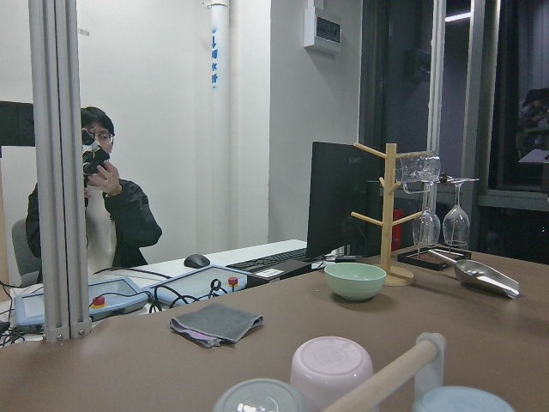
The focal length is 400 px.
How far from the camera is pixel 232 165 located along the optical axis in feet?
9.05

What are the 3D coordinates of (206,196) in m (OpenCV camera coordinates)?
(-0.492, -0.088, 2.860)

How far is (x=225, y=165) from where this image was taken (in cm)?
272.9

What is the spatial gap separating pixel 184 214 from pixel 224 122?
2.370ft

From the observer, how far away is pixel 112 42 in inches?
94.75

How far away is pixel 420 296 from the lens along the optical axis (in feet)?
2.93

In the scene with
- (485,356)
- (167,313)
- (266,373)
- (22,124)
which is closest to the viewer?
(266,373)

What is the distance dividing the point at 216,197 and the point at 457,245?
1787 millimetres

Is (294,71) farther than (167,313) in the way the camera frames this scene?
Yes

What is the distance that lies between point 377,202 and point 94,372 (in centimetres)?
91.9

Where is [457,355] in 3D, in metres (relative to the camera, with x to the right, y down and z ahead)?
(0.284, 0.229, 0.619)

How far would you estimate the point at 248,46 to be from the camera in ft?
8.34

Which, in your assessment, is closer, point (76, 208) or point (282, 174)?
point (76, 208)

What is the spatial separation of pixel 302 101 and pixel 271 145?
0.40m

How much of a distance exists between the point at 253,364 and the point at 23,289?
0.95m

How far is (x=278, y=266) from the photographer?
1247 mm

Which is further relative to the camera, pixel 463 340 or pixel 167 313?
pixel 167 313

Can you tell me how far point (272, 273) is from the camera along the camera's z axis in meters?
1.17

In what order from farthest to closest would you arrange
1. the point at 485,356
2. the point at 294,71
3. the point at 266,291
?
the point at 294,71, the point at 266,291, the point at 485,356

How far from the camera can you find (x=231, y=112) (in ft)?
8.86

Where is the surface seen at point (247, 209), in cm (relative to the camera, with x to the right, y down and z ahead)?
(-18.6, 1.0, 270.9)

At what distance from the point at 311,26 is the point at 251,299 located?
7.228 feet

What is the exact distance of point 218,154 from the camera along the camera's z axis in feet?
8.86
